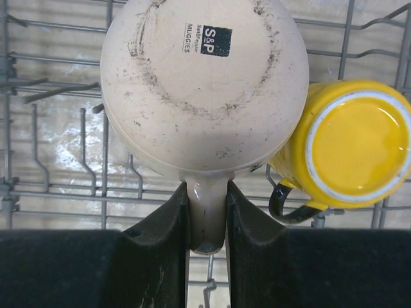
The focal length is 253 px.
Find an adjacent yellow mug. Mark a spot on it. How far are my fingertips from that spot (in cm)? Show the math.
Where the fingertips would meet: at (207, 184), depth ≈ 15.0 cm
Adjacent yellow mug: at (356, 144), depth ≈ 15.6 cm
Ahead = object depth - fingertip depth = 15.6 - 15.0 = 0.6 cm
Right of the fingertips ≈ 9.3 cm
Down from the fingertips ≈ -2.4 cm
Total distance = sqrt(ahead^2 + right^2 + down^2) = sqrt(0.6^2 + 9.3^2 + (-2.4)^2) = 9.6 cm
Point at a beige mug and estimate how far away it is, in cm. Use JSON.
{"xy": [205, 84], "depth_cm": 10.4}
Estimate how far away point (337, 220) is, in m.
0.284
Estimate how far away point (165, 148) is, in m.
0.107
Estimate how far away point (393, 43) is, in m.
0.256
